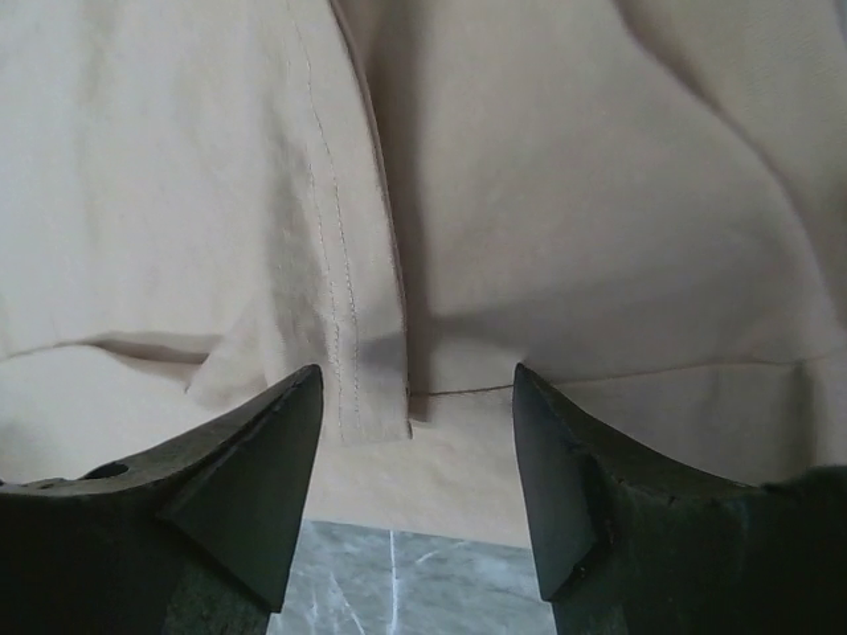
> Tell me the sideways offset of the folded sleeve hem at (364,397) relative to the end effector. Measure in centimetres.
Left by 1.8 cm.
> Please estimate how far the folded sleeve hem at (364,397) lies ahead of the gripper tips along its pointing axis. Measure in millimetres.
About 9 mm.
